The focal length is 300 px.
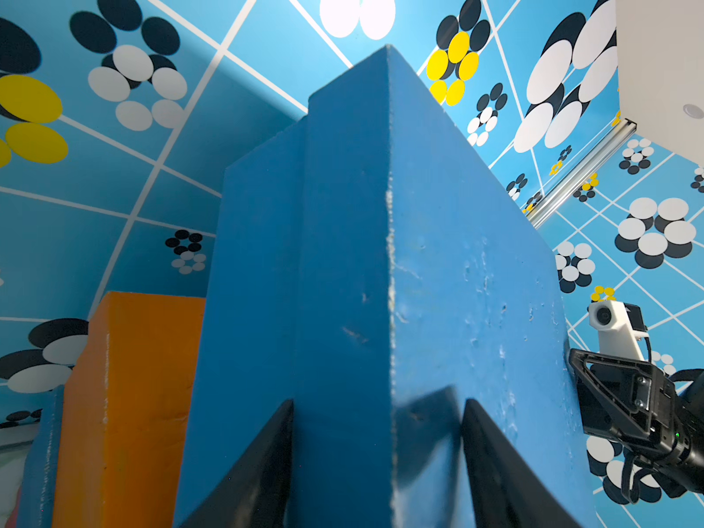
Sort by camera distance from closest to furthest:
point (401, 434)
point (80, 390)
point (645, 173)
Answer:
point (401, 434), point (80, 390), point (645, 173)

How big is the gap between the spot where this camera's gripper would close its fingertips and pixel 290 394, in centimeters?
3.1

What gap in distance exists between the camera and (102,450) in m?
0.183

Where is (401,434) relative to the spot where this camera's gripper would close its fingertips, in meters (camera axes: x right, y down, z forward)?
(0.007, -0.001, -0.013)

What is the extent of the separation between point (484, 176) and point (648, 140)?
0.757 metres

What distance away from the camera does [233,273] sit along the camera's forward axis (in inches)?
5.67

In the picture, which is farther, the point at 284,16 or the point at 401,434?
the point at 284,16

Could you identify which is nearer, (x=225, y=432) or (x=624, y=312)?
(x=225, y=432)

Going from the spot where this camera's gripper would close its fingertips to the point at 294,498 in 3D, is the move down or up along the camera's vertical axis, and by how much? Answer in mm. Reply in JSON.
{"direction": "down", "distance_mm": 20}

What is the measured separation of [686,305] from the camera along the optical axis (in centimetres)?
52.9

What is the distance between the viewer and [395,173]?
3.84 inches

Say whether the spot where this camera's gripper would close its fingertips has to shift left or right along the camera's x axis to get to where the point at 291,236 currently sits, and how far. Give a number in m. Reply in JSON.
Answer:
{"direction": "left", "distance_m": 0.032}

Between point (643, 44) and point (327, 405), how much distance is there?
0.699m

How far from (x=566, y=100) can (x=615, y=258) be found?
35.1 cm

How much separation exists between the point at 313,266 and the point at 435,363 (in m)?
0.054

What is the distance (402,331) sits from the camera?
0.092m

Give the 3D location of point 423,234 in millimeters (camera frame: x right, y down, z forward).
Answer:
(27, -11, 108)

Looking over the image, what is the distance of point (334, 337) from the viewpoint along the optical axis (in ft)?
0.322

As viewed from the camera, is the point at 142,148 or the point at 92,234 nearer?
the point at 142,148

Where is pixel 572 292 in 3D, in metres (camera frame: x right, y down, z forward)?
(0.526, 0.064, 0.669)

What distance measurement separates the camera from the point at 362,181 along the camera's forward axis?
101 mm

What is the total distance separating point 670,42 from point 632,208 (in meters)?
0.320

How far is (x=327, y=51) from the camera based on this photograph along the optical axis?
0.294m

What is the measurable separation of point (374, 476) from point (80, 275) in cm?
40.6

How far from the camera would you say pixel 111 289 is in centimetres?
37.8

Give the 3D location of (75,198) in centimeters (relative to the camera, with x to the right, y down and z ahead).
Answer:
(-25.5, -5.8, 29.4)

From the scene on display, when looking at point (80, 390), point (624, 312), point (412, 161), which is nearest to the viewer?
point (412, 161)
